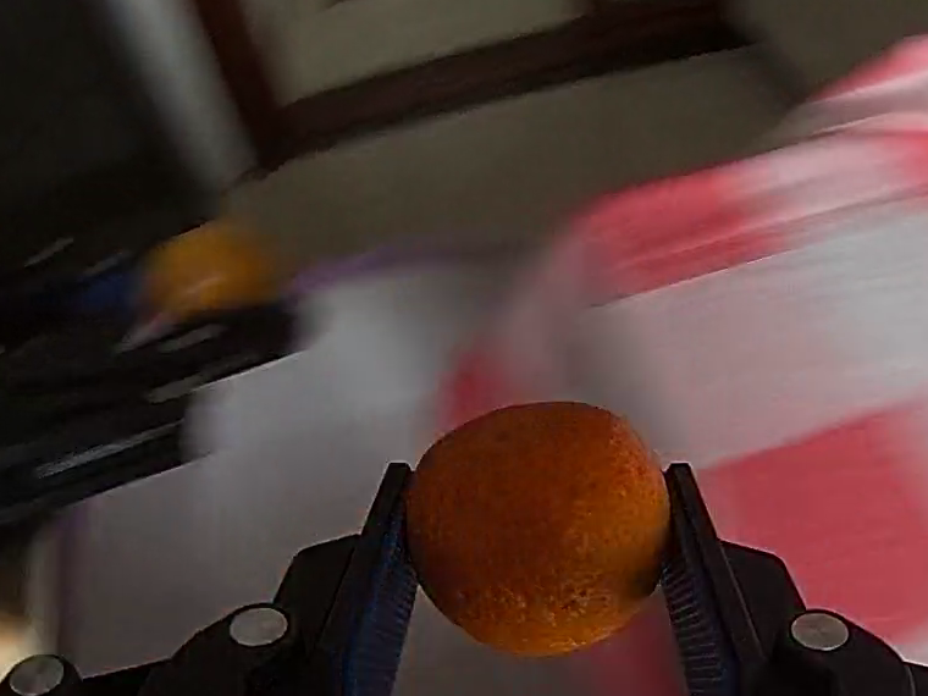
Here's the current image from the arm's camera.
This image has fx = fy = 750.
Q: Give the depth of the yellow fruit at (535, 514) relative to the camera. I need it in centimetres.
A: 9.8 centimetres
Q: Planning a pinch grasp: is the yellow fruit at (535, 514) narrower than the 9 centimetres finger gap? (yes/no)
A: yes
